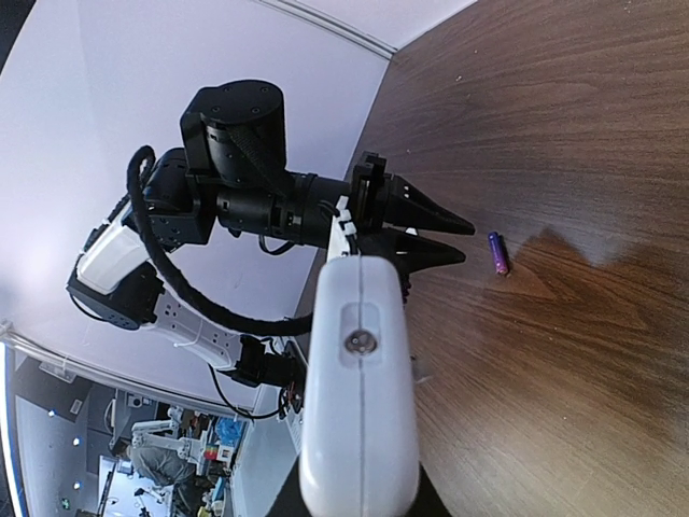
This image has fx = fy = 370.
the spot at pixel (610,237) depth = 0.212 m.
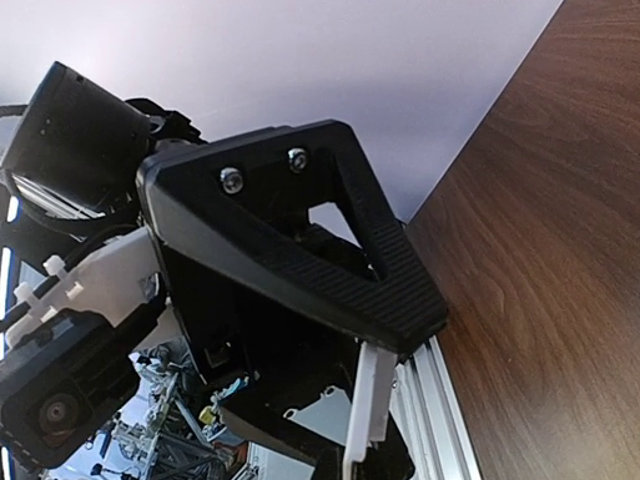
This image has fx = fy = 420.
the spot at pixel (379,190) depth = 0.112 m.
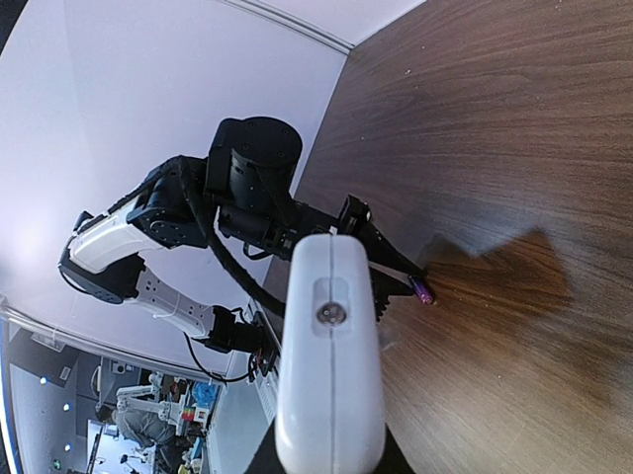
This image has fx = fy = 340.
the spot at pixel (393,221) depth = 0.409 m.
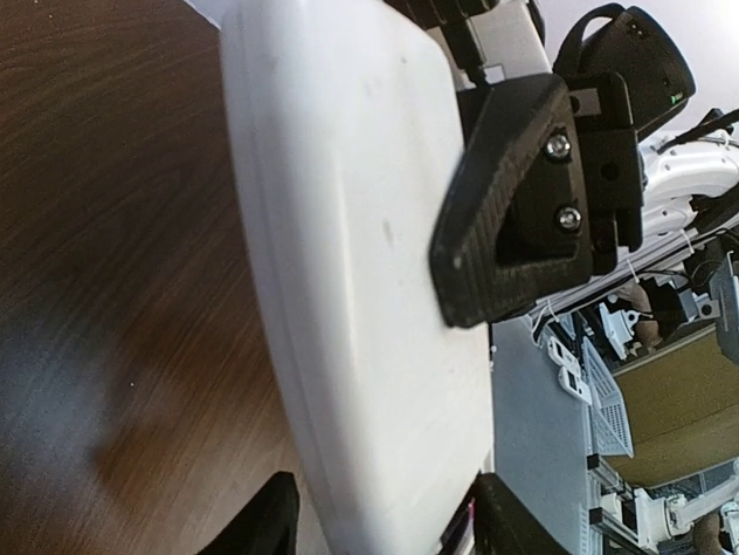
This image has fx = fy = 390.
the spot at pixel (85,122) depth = 0.260 m.
